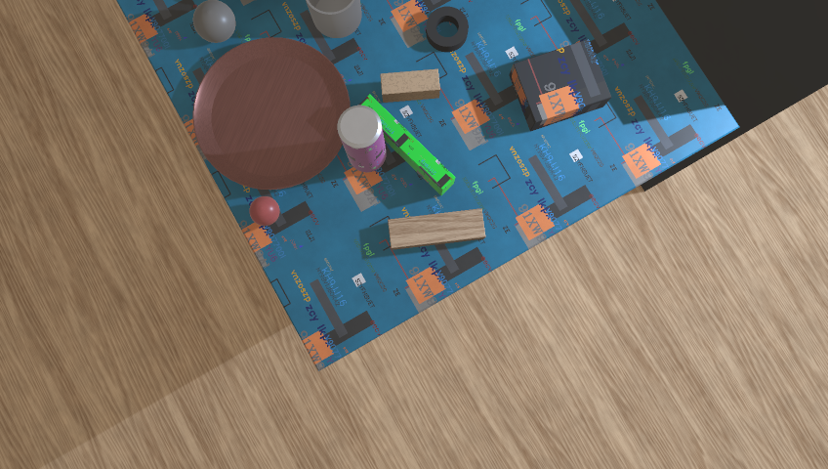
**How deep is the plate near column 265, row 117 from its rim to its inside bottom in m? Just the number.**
0.013

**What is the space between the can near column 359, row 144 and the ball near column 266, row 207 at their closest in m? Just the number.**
0.113

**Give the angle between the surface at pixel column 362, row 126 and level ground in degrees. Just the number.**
0

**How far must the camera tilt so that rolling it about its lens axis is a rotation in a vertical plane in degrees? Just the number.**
82

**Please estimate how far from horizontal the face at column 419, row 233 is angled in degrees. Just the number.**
0

